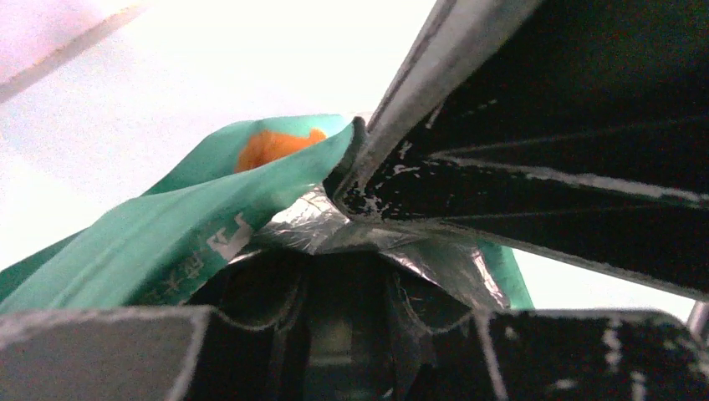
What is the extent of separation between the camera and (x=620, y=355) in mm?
35

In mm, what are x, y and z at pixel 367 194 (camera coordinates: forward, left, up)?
(80, -2, 2)

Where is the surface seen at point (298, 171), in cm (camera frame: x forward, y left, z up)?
(7.9, 1.3, 0.6)

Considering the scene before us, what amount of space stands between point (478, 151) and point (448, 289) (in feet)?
0.16

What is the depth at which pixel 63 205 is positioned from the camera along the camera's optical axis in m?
0.33

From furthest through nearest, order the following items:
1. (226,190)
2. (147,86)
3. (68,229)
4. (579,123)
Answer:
1. (147,86)
2. (68,229)
3. (226,190)
4. (579,123)

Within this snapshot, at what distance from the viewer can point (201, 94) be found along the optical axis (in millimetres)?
386

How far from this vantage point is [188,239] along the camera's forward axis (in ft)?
0.23

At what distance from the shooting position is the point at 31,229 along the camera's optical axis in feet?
1.05

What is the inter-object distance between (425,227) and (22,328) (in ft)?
0.23

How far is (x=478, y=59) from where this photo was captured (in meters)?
0.04

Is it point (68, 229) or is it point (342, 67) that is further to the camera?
point (342, 67)

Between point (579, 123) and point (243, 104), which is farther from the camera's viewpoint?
point (243, 104)

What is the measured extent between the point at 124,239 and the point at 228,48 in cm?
39.4

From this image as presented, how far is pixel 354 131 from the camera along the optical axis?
8.2 centimetres

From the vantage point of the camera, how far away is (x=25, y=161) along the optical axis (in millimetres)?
337

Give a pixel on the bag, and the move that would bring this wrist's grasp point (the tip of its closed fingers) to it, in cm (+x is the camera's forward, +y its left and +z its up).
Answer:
(166,242), offset (-8.0, 3.4, 1.0)
